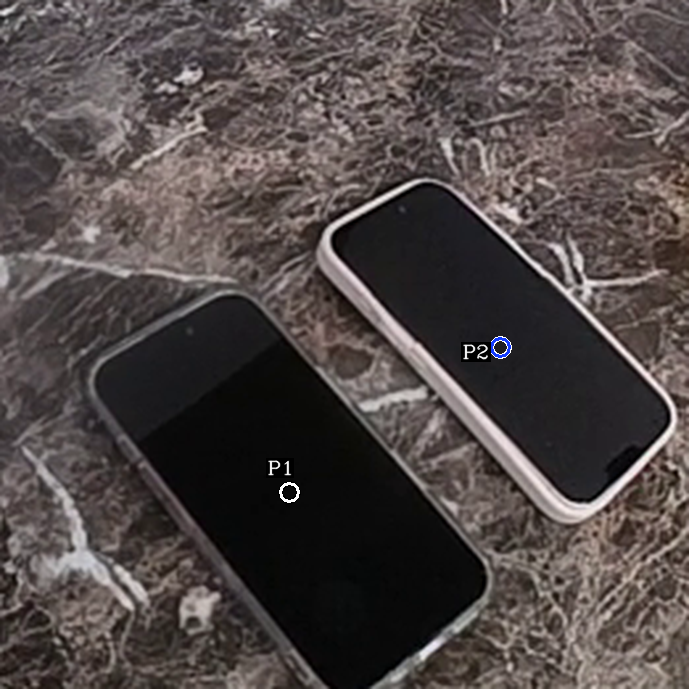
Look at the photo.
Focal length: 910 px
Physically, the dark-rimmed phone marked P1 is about 15.1cm in length.
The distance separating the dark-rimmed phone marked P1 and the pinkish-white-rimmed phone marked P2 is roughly 10.2cm.
